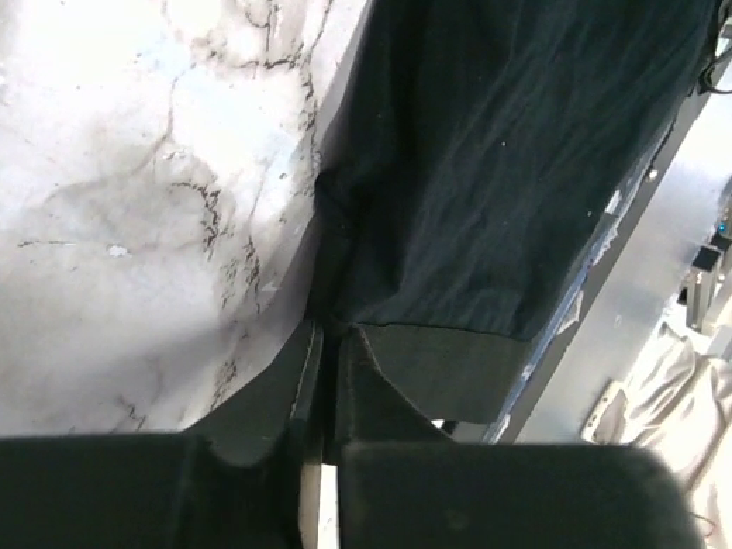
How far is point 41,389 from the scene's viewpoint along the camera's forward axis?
109 mm

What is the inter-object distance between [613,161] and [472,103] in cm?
11.4

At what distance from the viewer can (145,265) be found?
116 mm

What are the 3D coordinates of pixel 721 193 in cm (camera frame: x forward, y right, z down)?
(67.9, 43.7, -9.9)

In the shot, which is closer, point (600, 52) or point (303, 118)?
point (303, 118)

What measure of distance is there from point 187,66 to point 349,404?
2.76 inches

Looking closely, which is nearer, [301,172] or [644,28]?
[301,172]

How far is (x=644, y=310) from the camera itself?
24.36 inches

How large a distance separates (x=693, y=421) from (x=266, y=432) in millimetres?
1132

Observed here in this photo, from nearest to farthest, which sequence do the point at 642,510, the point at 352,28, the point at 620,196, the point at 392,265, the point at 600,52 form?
the point at 642,510
the point at 352,28
the point at 392,265
the point at 600,52
the point at 620,196

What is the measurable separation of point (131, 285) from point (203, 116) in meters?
0.038

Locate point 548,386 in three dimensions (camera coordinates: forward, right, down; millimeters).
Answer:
(426, 140, 86)

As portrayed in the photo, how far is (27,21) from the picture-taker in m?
0.082

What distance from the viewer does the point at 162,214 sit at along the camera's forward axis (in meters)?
0.113

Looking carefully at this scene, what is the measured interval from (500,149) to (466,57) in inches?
1.90

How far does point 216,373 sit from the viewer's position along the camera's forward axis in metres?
0.146

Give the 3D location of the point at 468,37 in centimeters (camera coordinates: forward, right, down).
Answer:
(14.9, 2.8, -6.4)

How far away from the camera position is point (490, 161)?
0.189m

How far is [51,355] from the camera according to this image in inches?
4.24

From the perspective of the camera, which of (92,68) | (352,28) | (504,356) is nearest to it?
(92,68)

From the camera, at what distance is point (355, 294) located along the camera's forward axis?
0.158 m

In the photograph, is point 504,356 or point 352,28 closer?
point 352,28

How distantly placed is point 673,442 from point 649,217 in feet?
2.370
